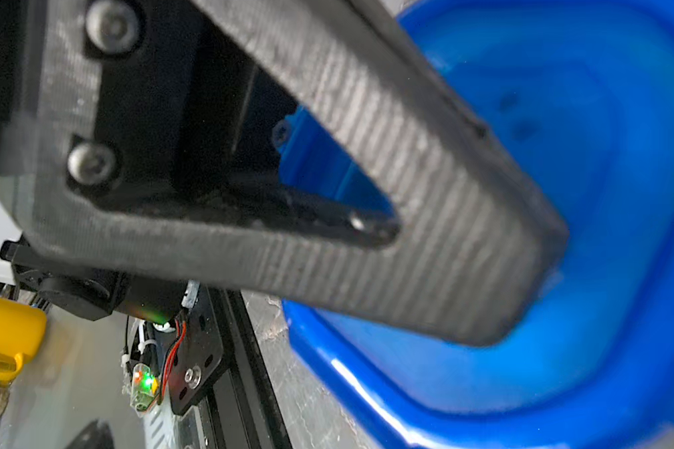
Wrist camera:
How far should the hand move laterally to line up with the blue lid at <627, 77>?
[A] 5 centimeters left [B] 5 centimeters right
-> [B] 5 centimeters right
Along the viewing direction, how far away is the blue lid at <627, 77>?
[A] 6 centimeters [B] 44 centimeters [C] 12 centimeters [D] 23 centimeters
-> [A] 6 centimeters
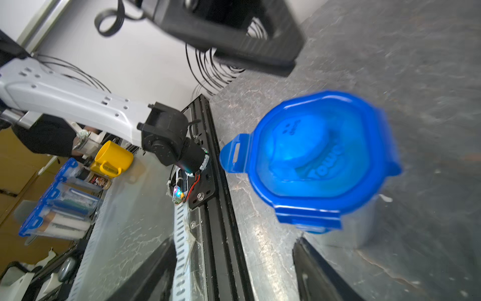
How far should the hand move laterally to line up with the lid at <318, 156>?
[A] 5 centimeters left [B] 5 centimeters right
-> [B] 5 centimeters right
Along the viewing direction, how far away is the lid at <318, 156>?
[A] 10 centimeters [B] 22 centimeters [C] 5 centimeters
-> [A] 10 centimeters
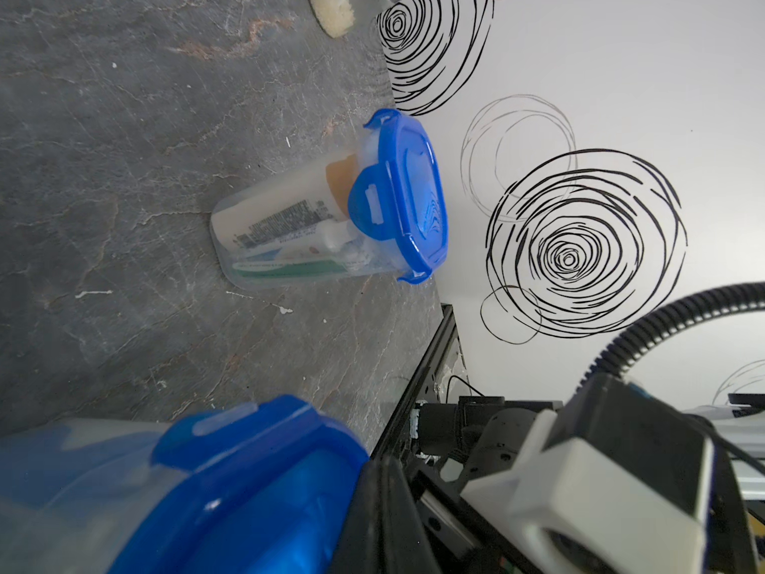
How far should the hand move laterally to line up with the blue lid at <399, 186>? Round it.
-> 1 centimeter right
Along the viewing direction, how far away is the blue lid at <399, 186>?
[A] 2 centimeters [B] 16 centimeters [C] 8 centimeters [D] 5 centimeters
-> [B] 16 centimeters
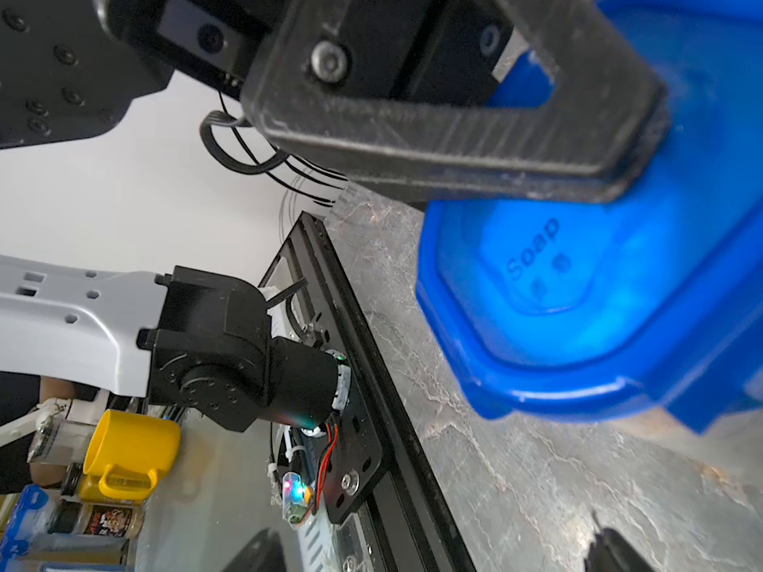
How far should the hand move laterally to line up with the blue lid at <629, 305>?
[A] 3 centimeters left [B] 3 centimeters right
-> [B] 3 centimeters right
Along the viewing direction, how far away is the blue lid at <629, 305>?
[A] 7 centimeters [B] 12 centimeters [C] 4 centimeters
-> [A] 7 centimeters
